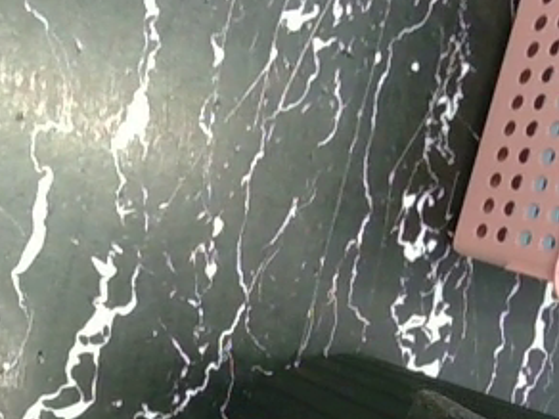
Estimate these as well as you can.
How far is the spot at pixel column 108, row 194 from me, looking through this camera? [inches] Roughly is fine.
14 in

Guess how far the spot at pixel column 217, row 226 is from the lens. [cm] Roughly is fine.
38 cm

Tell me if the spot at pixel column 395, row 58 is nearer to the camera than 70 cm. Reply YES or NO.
YES

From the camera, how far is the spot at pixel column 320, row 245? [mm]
415 mm

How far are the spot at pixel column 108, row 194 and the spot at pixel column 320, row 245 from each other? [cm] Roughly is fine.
13 cm

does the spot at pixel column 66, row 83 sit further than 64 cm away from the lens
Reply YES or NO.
NO

